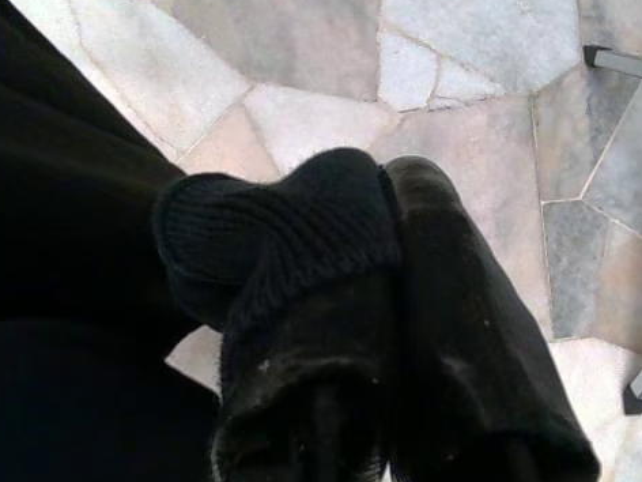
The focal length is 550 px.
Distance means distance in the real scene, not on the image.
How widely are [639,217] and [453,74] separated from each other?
307 mm

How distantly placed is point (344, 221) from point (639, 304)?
2.421ft

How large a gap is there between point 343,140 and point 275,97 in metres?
0.105

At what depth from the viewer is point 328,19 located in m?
0.739

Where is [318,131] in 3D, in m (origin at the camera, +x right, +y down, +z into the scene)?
(-0.002, -0.140, 0.711)

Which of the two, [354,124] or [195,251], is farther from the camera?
[354,124]

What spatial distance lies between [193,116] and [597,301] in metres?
0.565

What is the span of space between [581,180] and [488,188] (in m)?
0.125

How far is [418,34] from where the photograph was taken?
735 mm

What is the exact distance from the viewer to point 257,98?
0.720m

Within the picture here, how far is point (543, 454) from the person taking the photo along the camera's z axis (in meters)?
0.071

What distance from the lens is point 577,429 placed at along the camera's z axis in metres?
0.077

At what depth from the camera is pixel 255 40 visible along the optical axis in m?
0.733

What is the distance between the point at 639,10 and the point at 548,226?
0.341 m

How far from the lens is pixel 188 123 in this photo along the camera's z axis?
0.714 metres

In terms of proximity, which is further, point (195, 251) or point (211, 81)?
point (211, 81)

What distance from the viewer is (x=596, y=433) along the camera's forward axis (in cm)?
64.8

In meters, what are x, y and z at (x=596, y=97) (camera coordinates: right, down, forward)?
(0.370, -0.193, 0.721)

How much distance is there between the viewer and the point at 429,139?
710 mm

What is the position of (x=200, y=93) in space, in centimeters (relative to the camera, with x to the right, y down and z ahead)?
(-15.4, -18.9, 72.1)
